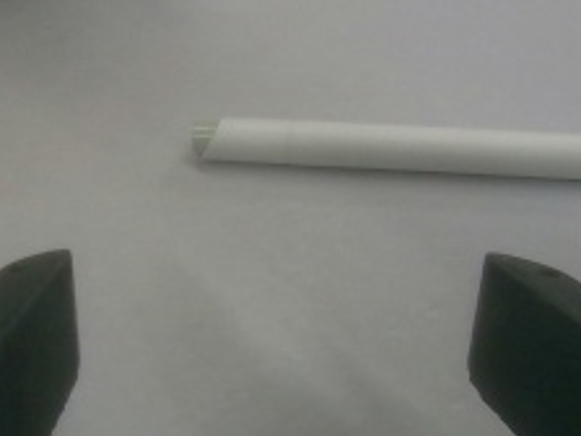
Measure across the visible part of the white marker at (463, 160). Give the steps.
True size ≈ 1.2 cm
Endpoints: (462, 176), (465, 132)
Size in pixels = √((465 - 462)² + (176 - 132)²) = 44 px
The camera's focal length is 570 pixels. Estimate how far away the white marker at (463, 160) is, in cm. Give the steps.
Distance from the camera = focal length · true size / size in pixels = 570 · 1.2 / 44 = 15.5 cm
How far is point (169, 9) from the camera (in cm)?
21.4
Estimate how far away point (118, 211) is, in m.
0.16
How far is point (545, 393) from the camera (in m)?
0.08
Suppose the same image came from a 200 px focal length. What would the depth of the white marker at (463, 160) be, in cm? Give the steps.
Distance from the camera = focal length · true size / size in pixels = 200 · 1.2 / 44 = 5.5 cm
